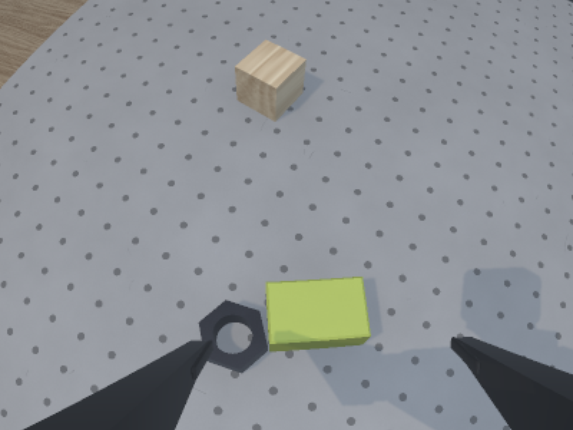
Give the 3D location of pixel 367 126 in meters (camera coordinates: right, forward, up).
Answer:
(0.056, 0.305, 0.061)

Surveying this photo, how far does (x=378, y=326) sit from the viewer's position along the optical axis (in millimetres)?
242

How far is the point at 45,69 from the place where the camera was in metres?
0.324

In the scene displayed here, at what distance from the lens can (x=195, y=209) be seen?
0.889 ft

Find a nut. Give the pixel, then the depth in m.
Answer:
(228, 317), 0.229 m

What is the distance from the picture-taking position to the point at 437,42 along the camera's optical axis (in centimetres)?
35.2

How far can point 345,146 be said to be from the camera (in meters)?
0.296

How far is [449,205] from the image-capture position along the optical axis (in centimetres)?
27.8

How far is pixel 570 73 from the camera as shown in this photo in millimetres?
349

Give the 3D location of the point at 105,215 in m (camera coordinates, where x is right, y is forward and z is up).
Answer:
(-0.114, 0.267, -0.001)

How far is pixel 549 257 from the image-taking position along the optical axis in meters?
0.263

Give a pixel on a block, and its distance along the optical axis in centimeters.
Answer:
[317,314], 21.8 centimeters
